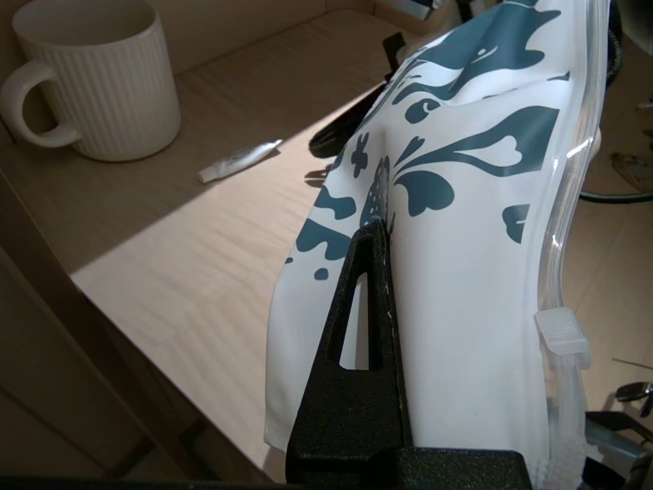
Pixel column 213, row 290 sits 29 cm from the camera.
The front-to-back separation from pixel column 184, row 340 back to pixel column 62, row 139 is 7 cm.
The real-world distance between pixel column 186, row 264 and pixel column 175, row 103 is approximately 16 cm.
